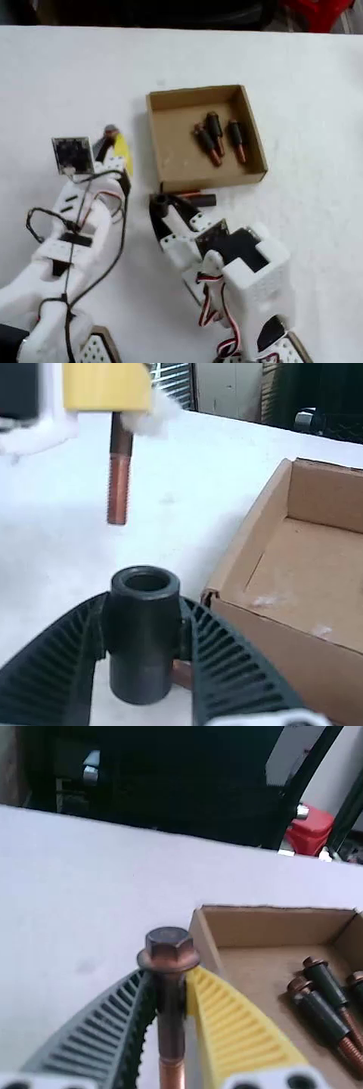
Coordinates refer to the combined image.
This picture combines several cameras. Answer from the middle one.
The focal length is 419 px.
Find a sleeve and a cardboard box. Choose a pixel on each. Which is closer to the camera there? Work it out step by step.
Sleeve: pixel (143, 644), depth ~ 11.5 cm
Cardboard box: pixel (259, 627), depth ~ 14.6 cm
Compare the depths: 11.5 < 14.6
Answer: sleeve
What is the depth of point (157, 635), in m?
0.115
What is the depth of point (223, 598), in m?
0.160
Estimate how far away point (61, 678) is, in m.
0.092
